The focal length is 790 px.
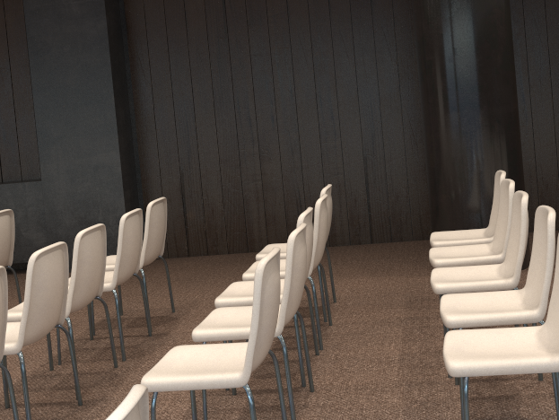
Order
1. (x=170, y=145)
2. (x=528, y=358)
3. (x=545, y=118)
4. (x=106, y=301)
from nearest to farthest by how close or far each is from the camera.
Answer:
(x=528, y=358) < (x=106, y=301) < (x=545, y=118) < (x=170, y=145)

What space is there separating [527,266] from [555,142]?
1913 millimetres

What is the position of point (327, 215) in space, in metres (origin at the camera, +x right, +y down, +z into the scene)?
(0.30, 0.03, 4.93)

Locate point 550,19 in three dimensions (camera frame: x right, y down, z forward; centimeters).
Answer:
(268, -188, 749)

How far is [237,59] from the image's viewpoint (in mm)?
8043

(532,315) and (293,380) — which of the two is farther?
(293,380)

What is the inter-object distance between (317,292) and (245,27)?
10.2ft

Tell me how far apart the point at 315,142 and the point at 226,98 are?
1.03 metres

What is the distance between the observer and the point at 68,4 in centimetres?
783

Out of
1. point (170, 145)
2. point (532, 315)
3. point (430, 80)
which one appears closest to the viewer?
point (532, 315)

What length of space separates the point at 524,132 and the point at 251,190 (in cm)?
284

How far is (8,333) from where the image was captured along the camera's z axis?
4.15m

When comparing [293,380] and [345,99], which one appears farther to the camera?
[345,99]

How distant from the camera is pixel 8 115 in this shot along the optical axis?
8.52m

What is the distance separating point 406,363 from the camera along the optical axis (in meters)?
4.40

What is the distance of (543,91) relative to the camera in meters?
7.60

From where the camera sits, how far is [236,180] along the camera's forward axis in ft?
27.0

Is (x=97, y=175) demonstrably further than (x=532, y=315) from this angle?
Yes

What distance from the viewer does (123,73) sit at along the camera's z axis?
819cm

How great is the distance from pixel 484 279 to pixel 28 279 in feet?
7.53

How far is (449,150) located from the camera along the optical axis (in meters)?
6.16

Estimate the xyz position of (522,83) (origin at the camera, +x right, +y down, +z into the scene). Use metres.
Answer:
(2.42, -1.25, 7.62)

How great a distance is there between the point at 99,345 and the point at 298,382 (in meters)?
1.72
